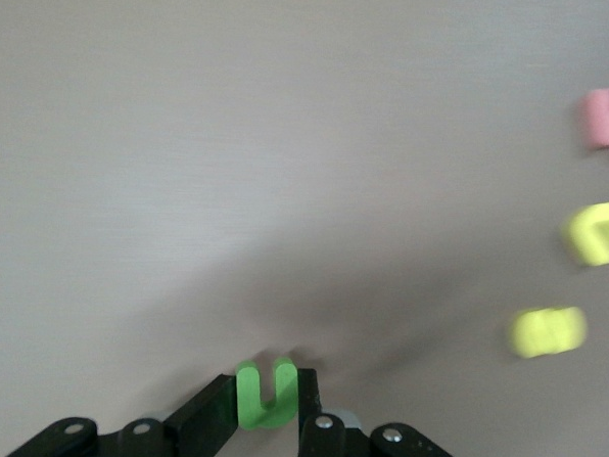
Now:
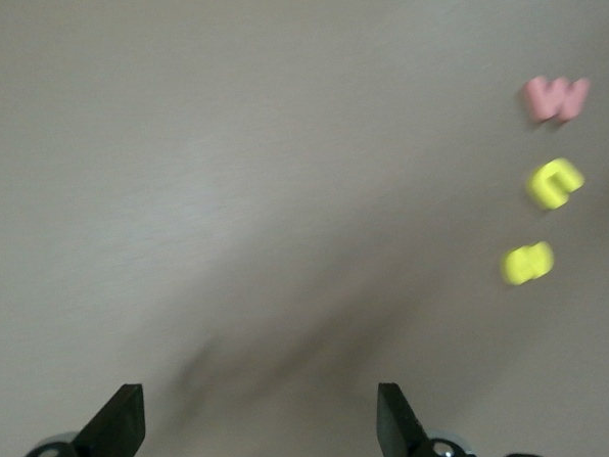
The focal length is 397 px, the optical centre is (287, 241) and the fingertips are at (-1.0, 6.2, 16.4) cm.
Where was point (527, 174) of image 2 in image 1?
[567, 215]
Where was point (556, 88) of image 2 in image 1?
out of view
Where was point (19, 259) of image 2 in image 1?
out of view
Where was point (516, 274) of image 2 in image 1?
[529, 343]
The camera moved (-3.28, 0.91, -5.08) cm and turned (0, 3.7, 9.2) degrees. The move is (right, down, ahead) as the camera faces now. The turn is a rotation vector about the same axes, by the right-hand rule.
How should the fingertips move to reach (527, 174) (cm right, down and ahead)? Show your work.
In image 1: (567, 215)
Lens distortion: small
Without the rotation = (567, 215) rotated by (0, -3.7, -9.2) degrees = (523, 175)
Disparity in x = 523 - 527 = -4 px, too small to triangulate
Depth ≈ 23.7 cm
Right of the camera ≈ 14.5 cm
Down from the camera ≈ -4.1 cm
From the fingertips = (right, down, depth) - fingertips = (14.5, -4.1, 23.7) - (-1.0, 6.2, 16.4) = (15.5, -10.3, 7.3) cm
Between the fingers? no
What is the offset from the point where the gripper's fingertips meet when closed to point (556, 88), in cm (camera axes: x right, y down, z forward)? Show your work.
In image 1: out of view, so can't triangulate
Depth ≈ 23.3 cm
Right of the camera ≈ 16.0 cm
Down from the camera ≈ -9.1 cm
From the fingertips = (right, down, depth) - fingertips = (16.0, -9.1, 23.3) - (-1.0, 6.2, 16.4) = (17.0, -15.3, 6.9) cm
Between the fingers? no
